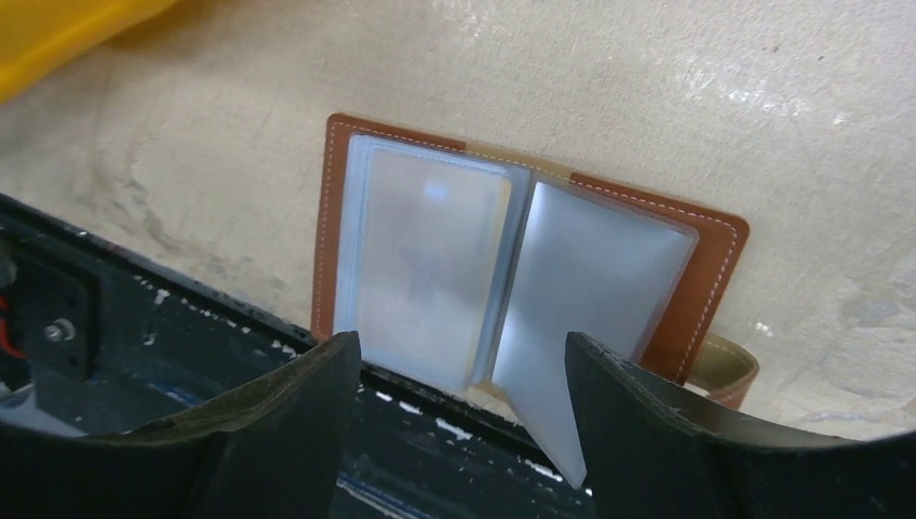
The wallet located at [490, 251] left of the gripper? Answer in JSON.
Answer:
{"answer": false}
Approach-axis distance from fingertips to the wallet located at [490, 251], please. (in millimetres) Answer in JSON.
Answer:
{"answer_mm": 44}
